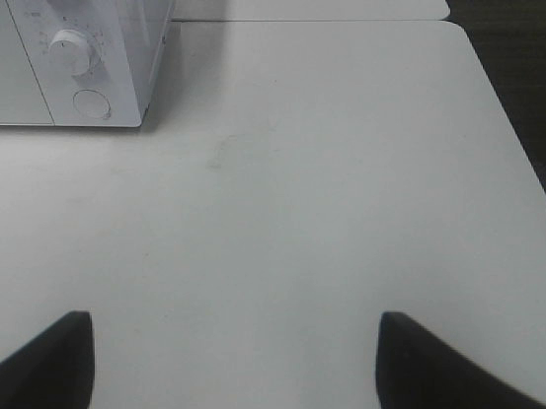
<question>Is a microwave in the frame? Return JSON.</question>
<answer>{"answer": true}</answer>
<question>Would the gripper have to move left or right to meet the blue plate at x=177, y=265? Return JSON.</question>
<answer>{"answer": null}</answer>
